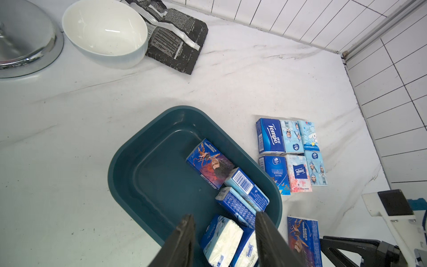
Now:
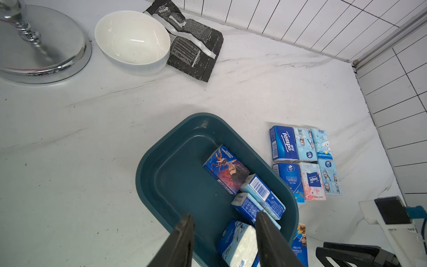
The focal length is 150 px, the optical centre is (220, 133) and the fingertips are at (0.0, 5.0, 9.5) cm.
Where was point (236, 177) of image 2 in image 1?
[219, 171]
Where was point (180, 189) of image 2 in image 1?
[161, 185]
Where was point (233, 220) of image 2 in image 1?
[216, 215]
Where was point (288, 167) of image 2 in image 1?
[273, 159]
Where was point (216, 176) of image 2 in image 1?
[199, 170]
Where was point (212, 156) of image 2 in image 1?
[194, 150]
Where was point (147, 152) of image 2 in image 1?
[120, 148]
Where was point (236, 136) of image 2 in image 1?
[218, 129]
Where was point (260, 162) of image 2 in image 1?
[243, 156]
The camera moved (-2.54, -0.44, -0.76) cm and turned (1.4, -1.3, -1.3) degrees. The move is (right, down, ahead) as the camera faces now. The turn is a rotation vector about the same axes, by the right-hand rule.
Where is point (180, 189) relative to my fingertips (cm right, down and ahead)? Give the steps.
Same point in image 1: (161, 185)
Lens distortion: small
Without the rotation = (161, 185) rotated by (-1.4, 1.3, 1.3) degrees = (163, 187)
Shift in x = 163 - 180 = -17 px
Pixels from centre = 163 - 220 = -57 px
Depth = (focal length * move right - pixels from centre * move ahead) / shift = (150 * (-2.54) - (-57) * (-0.76)) / (-17) = (-381 - 43.32) / (-17) = -424.32 / (-17) = 25.0 cm
Right of the camera: about -6.8 cm
Down from the camera: about 8.6 cm
From the fingertips = (right, down, depth) - fingertips = (-6.8, 8.6, 25.0) - (0.0, 5.0, 9.5) = (-6.8, 3.6, 15.5) cm
Between the fingers? no
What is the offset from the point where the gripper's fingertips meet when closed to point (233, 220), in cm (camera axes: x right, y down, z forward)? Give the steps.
Same point in image 1: (216, 215)
Lens distortion: small, but non-square pixels can throw off triangulation
Depth: about 26.2 cm
Right of the camera: about 2.2 cm
Down from the camera: about 14.1 cm
From the fingertips = (right, down, depth) - fingertips = (2.2, 14.1, 26.2) - (0.0, 5.0, 9.5) = (2.2, 9.1, 16.7) cm
Between the fingers? no
